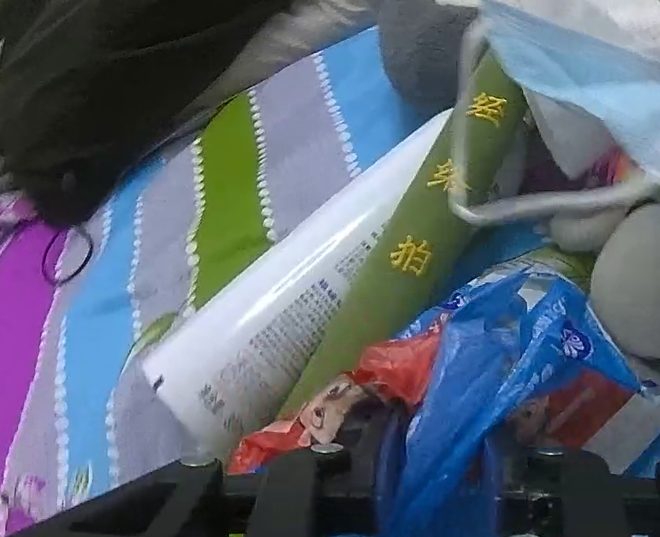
[request] distance from camera to the point at (151, 26)? In centimeters, please.
[reply] About 43.0 cm from the camera.
[request] Relative to the camera, is the point at (379, 318) farther off than the point at (459, 399)?
[reply] yep
[request] Depth of the point at (424, 101) from the viewer? In centimeters, please.
[reply] 33.9 cm.
[request] Okay, the point at (277, 27) versus the point at (435, 214): which one's closer to the camera?
[reply] The point at (435, 214), I think.
[request] What's the depth to the point at (221, 229)? In centimeters, please.
[reply] 36.1 cm, roughly.
[request] If you measured straight from the point at (221, 229) to the point at (151, 26) with a ruler, what would you get? In centimeters, please.
[reply] Best guess: 19.8 cm.
